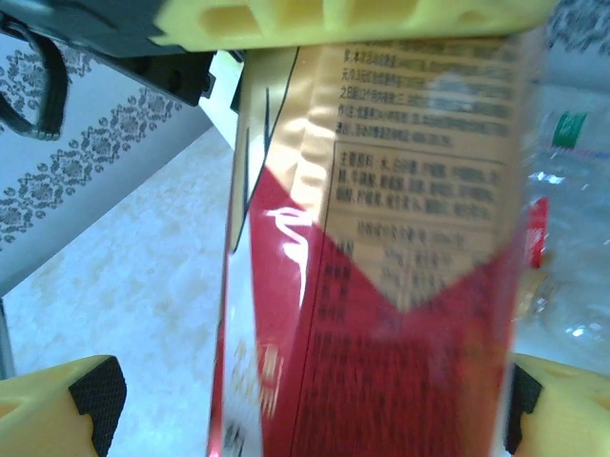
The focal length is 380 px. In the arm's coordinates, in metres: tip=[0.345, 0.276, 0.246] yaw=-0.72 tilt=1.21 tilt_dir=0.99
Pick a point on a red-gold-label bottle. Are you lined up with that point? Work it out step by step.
Red-gold-label bottle: at (381, 286)
Going straight down, the gripper lands at: (307, 374)
Offset right in the image ~ 0.026 m
Offset up in the image ~ 0.001 m
Image right, in the arm's axes = (cos(yaw), sin(yaw)) = (cos(-0.72), sin(-0.72)) = (0.752, -0.659)
Image up, in the arm's axes = (-sin(yaw), cos(yaw)) = (0.659, 0.752)
Move = offset right * image right + offset up * image up = 0.026 * (0.752, -0.659) + 0.001 * (0.659, 0.752) = (0.020, -0.016) m
Goal = tip + move = (0.345, 0.276) + (0.020, -0.016) = (0.365, 0.260) m
Distance to move = sqrt(0.020**2 + (-0.016)**2) = 0.026 m
Lined up (within 0.02 m)? 0.026 >= 0.02, so no
